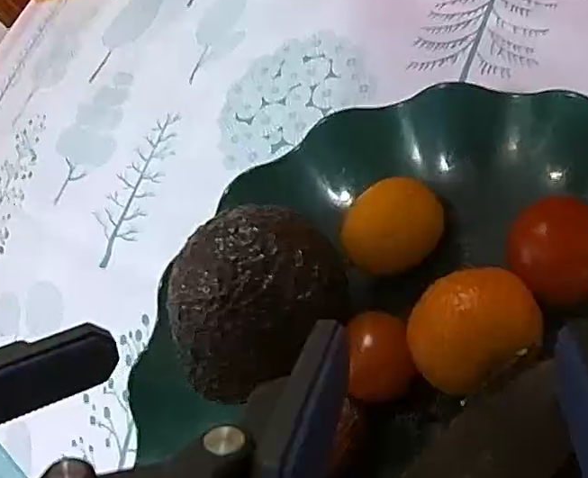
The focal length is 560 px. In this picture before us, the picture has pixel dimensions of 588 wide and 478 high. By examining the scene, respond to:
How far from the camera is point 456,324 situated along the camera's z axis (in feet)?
0.478

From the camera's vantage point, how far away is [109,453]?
24.6 centimetres

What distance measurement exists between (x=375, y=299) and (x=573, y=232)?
0.076 metres

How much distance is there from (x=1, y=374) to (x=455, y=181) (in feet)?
0.532

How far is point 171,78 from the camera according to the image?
327mm

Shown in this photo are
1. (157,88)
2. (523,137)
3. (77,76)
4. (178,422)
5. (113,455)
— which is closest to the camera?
(523,137)

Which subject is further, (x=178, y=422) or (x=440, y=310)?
(x=178, y=422)

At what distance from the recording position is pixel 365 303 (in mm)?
199

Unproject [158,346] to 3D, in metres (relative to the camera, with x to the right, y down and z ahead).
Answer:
(-0.057, 0.044, 0.220)

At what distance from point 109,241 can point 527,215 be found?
0.223 metres

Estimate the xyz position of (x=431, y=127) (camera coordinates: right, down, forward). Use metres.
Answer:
(0.050, -0.041, 0.196)

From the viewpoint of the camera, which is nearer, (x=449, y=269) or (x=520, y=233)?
(x=520, y=233)

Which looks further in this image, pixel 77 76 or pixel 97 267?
pixel 77 76

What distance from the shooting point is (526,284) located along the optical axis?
15.4cm

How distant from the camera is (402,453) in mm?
172

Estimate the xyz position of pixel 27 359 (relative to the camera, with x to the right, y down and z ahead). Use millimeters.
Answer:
(-71, 31, 129)

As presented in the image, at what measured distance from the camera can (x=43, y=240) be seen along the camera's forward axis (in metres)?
0.333

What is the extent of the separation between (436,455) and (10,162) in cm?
39.3

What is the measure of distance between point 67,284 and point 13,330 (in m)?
0.060

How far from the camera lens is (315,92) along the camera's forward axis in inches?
10.34

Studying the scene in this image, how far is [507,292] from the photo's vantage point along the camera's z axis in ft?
0.469

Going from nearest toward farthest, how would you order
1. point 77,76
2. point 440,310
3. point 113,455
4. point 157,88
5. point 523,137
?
point 440,310 < point 523,137 < point 113,455 < point 157,88 < point 77,76

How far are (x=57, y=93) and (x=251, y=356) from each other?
1.080ft
